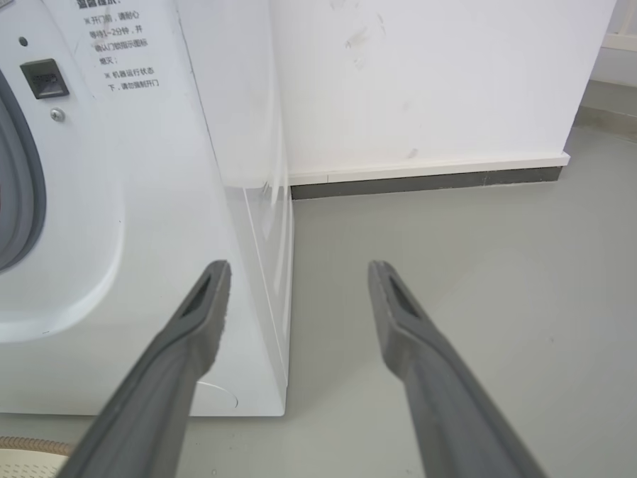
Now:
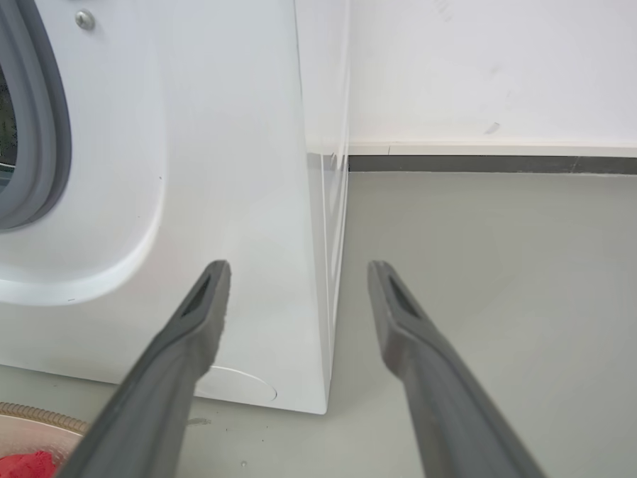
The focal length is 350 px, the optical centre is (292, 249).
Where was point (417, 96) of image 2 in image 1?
[345, 131]
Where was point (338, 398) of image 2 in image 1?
[294, 402]
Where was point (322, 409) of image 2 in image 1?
[280, 413]
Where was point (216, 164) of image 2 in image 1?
[162, 209]
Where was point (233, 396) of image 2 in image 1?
[199, 410]
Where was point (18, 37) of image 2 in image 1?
[5, 128]
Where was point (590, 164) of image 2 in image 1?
[498, 178]
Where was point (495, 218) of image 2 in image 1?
[423, 231]
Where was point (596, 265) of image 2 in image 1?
[508, 262]
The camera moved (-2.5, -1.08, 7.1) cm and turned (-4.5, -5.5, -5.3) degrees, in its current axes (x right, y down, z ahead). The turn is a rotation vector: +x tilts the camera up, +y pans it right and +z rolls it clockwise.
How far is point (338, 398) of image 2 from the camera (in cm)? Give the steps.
In image 1: (294, 402)
Lens distortion: small
Corrected for the turn = (294, 402) rotated by (4.5, 5.5, 5.3) degrees = (315, 372)
Parallax in y = 372 − 398 = -26 px
Pixels from centre = 372 − 249 = 123 px
Depth = (focal length × move down − pixels from centre × move ahead) ÷ parallax = (350 × (-1.08) − 123 × 7.1) ÷ (-26) = (-378 − 873.3) ÷ (-26) = -1251.3 ÷ (-26) = 48.1 cm
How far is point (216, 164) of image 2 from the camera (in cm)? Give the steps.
In image 1: (162, 209)
Lens distortion: small
Corrected for the turn = (162, 209) rotated by (4.5, 5.5, 5.3) degrees = (203, 172)
Parallax in x = 203 − 216 = -13 px
Pixels from centre = 203 − 292 = -89 px
Depth = (focal length × move right − pixels from centre × move ahead) ÷ parallax = (350 × (-2.5) − (-89) × 7.1) ÷ (-13) = (-875 − (-631.9)) ÷ (-13) = -243.1 ÷ (-13) = 18.7 cm
